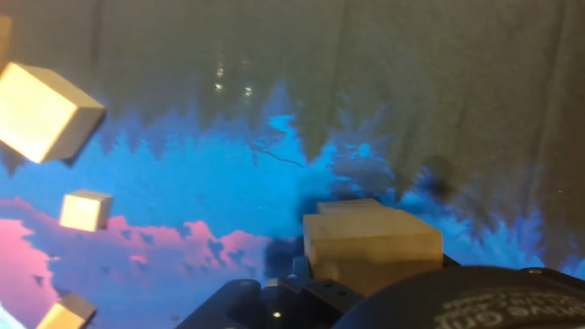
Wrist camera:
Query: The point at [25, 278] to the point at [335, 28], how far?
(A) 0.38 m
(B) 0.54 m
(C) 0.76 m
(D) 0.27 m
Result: (A)
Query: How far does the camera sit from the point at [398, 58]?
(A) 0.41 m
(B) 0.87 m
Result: (A)
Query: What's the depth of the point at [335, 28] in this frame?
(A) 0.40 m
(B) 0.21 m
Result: (A)
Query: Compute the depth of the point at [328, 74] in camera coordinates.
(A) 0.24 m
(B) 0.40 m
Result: (B)
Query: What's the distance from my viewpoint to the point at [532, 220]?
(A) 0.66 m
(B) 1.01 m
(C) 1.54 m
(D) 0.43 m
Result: (D)
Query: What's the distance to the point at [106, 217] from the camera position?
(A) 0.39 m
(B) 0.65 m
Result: (A)
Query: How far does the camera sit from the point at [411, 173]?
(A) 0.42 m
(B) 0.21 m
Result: (A)
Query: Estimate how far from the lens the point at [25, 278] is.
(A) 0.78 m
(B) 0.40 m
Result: (B)
